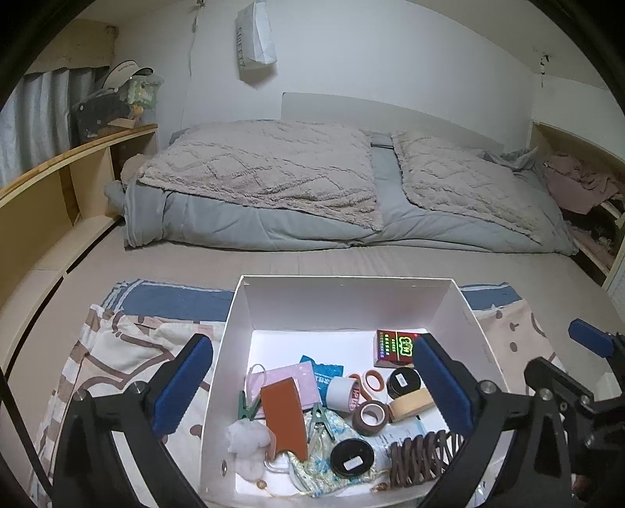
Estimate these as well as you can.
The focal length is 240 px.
Query: I want to know how far the white fluff ball @ <248, 438> is from the camera.
Result: around 196 mm
Query: The beige tape roll @ <410, 405> or the surface at <425, 90>: which one is farther away from the camera?
Result: the surface at <425, 90>
Query: The white open box @ <242, 332> and the brown tape roll @ <371, 416>: which of them is farther from the lens?
Result: the white open box
Query: Which is farther away in this picture, the red cigarette pack @ <395, 348> or the orange card case @ <283, 418>?
Result: the red cigarette pack
Query: The surface at <298, 448> and the surface at <224, 219>: which one is nearer to the camera?
Result: the surface at <298, 448>
Query: What's the depth to the surface at <273, 469>?
Result: around 198 mm
